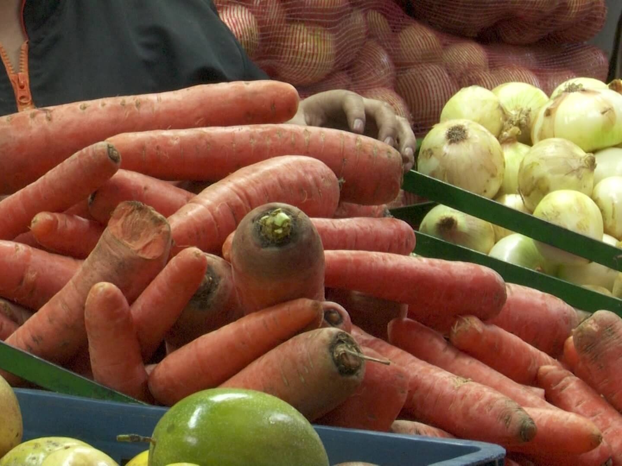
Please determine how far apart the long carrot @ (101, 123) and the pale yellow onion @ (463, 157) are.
19.3 in
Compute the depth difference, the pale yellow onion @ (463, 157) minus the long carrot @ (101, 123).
14.4 in
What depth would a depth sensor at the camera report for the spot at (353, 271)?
30.5 in
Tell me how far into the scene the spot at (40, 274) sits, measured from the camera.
30.8 in
